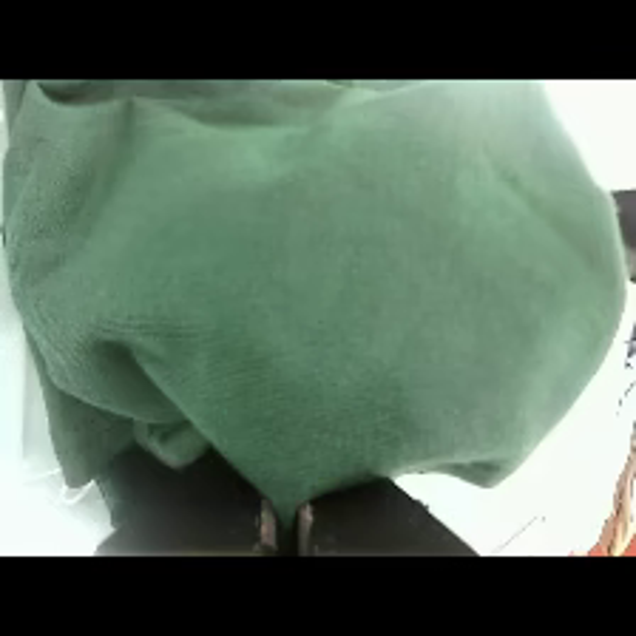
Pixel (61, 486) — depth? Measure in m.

Its depth is about 0.24 m.

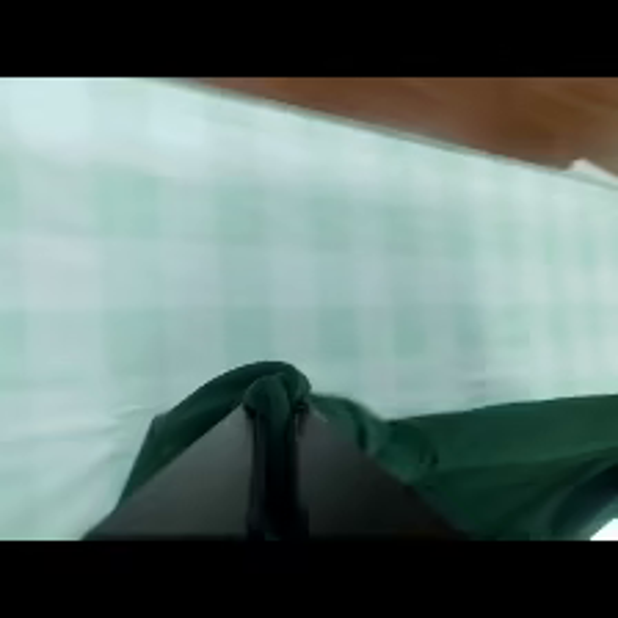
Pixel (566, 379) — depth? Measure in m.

Its depth is about 0.68 m.

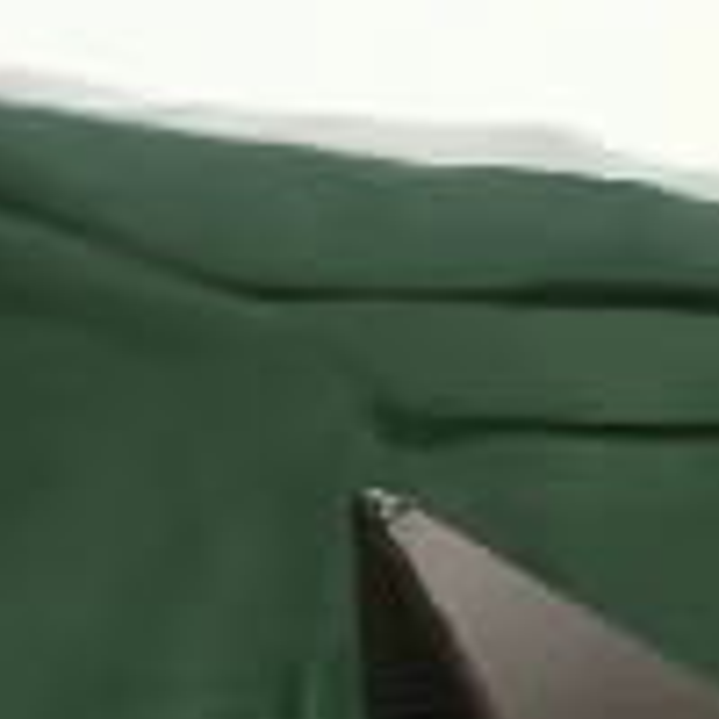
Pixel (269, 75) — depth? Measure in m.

Its depth is about 0.46 m.

